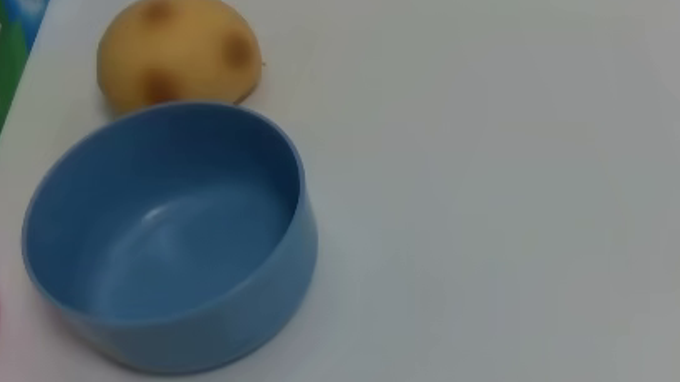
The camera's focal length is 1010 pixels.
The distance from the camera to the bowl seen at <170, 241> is 45.6 centimetres.
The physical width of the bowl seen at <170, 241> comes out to 10.8 centimetres.
